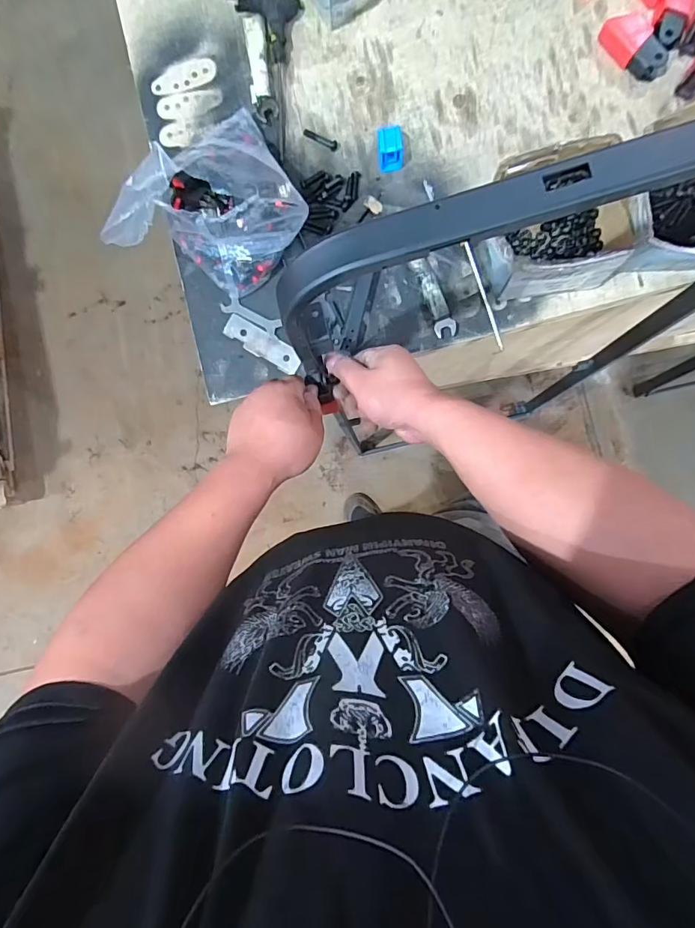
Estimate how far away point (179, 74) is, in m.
0.65
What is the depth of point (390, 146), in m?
0.59
